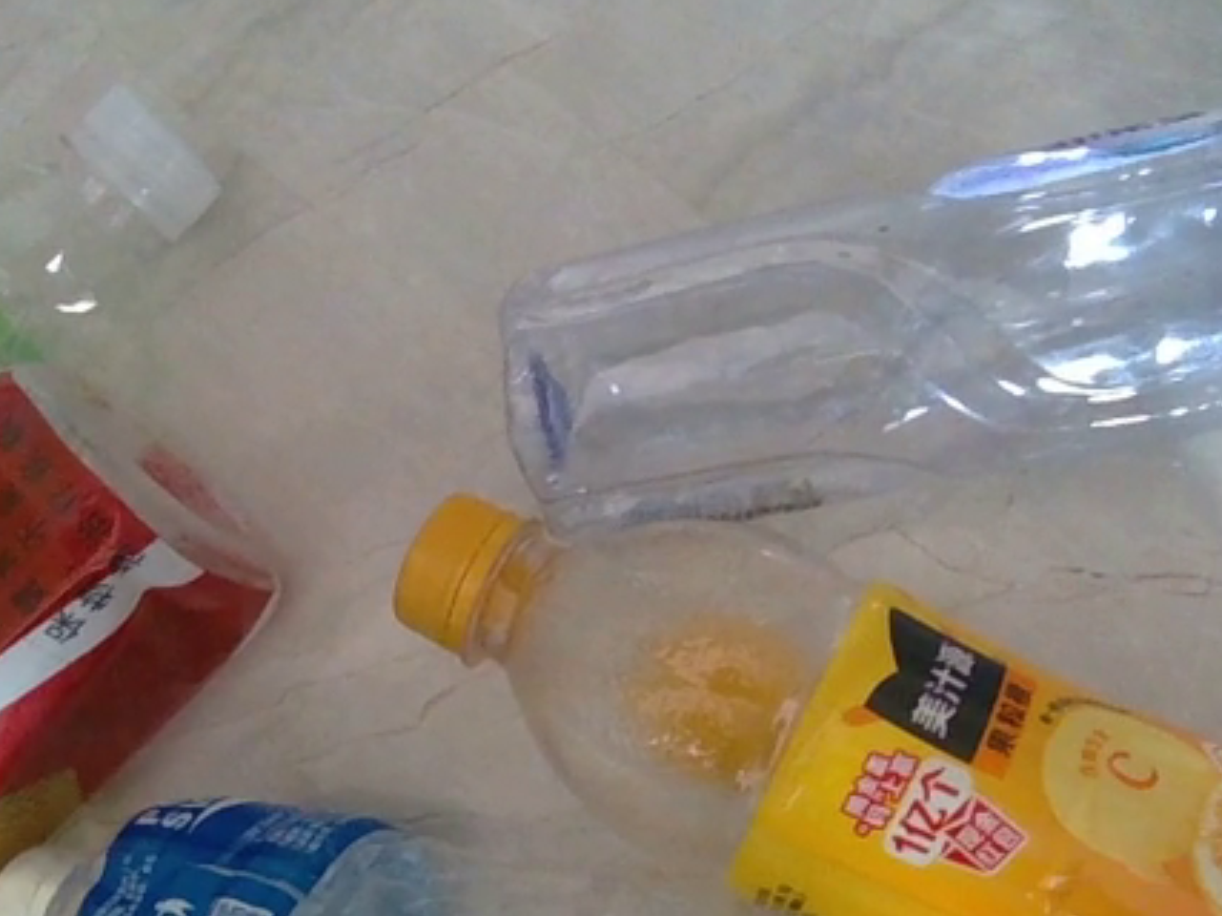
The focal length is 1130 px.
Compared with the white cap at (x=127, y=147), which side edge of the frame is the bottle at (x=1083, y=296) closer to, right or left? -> Right
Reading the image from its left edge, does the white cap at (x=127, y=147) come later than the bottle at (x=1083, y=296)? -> No
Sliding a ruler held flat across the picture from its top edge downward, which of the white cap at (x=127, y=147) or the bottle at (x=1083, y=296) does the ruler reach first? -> The white cap
